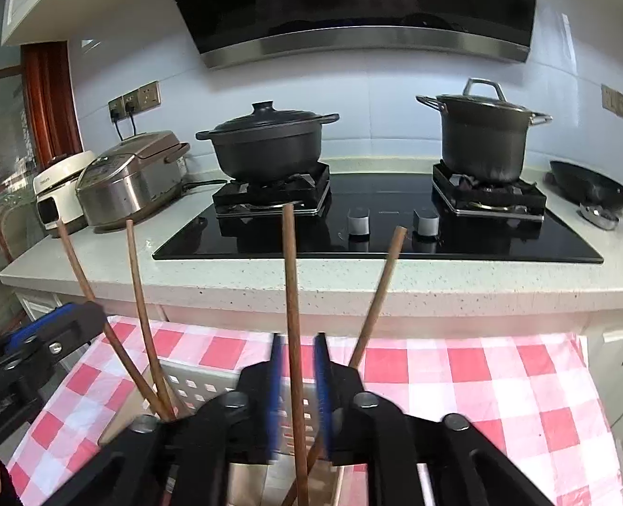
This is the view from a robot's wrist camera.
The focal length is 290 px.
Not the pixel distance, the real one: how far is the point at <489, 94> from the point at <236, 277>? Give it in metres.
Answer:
0.861
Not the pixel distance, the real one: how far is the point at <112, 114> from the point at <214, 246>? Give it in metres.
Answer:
0.896
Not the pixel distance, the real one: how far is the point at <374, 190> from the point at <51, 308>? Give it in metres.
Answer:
0.918
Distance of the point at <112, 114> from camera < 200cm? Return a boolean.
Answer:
true
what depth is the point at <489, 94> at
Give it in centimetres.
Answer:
66.3
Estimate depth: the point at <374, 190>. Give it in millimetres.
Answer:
641
